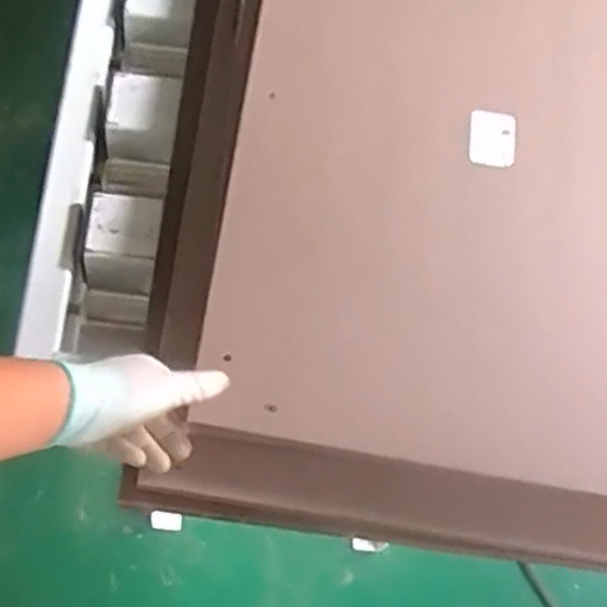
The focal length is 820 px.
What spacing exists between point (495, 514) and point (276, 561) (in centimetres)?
80.3

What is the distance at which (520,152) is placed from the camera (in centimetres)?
85.3

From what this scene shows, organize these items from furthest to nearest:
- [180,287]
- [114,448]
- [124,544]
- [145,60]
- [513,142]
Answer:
1. [124,544]
2. [145,60]
3. [513,142]
4. [180,287]
5. [114,448]

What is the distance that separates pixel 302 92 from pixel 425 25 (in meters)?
0.15

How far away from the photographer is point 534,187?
837mm

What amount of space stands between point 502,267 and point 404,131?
0.16 metres

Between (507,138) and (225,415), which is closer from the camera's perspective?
(225,415)

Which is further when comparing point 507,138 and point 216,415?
point 507,138

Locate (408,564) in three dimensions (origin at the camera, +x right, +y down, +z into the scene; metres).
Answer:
(0.188, 0.477, 1.494)

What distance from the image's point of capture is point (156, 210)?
85.9 cm

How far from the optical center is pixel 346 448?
690 millimetres

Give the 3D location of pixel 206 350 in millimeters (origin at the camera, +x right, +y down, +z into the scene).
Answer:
(-83, 40, 691)

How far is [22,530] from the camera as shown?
1.40m

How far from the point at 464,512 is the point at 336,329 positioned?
0.620 ft

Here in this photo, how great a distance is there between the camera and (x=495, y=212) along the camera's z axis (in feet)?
2.68

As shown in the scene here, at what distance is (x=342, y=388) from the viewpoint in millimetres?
707

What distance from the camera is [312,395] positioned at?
2.299 ft

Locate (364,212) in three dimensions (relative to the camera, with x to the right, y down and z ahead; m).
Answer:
(0.053, -0.082, 0.789)

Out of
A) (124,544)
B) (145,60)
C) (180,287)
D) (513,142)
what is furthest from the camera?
(124,544)

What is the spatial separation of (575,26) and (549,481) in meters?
0.50

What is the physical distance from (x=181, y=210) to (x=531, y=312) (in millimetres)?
342

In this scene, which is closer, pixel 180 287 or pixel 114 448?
pixel 114 448

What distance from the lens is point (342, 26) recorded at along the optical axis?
2.905 feet
